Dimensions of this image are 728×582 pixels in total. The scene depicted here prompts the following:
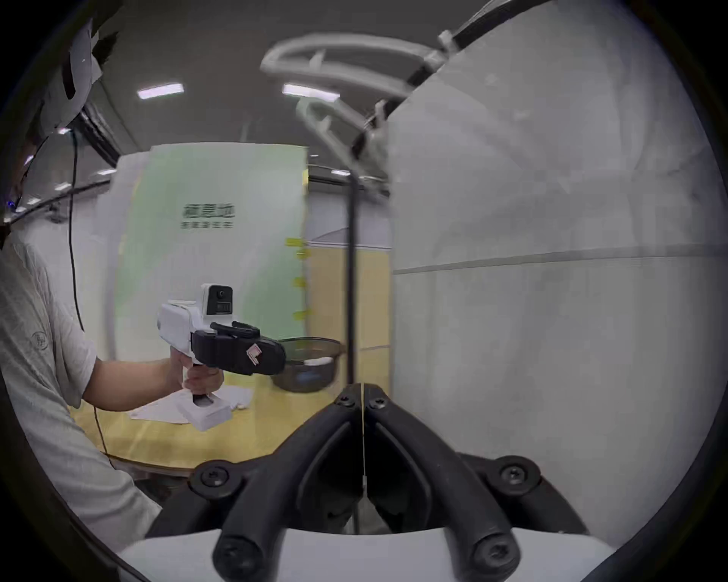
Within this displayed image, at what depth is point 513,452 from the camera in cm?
30.8

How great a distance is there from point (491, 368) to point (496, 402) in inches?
3.08

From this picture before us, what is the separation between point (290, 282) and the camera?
3.938ft

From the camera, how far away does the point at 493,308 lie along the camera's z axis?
0.399 meters

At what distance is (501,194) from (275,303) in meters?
1.133

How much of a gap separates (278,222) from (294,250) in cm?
19.7

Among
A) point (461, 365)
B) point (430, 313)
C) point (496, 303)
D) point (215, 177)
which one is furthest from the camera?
point (215, 177)

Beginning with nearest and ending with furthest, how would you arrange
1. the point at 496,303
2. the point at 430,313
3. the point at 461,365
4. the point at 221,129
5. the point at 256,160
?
the point at 496,303, the point at 461,365, the point at 430,313, the point at 256,160, the point at 221,129

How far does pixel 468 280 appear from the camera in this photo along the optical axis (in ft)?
1.510

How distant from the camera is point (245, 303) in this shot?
1.042 metres

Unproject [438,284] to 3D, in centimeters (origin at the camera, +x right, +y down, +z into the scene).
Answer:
(19.7, -1.9, 54.7)

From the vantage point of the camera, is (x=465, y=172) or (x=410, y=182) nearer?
(x=465, y=172)

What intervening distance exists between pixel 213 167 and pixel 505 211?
146.5cm

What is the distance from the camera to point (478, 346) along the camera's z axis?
0.432 m

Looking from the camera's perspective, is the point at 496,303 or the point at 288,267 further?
the point at 288,267

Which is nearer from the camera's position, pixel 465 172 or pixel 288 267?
pixel 465 172

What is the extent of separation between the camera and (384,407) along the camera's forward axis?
82mm

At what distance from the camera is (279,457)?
4.9 centimetres

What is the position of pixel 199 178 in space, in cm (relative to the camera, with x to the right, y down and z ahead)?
(-96.7, -66.7, 91.0)

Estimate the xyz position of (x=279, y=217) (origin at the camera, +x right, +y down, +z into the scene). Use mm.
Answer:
(-510, -449, 1191)

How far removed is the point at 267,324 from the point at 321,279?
42.2 centimetres

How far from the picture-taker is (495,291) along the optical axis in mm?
392

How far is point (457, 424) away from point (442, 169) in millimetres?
680
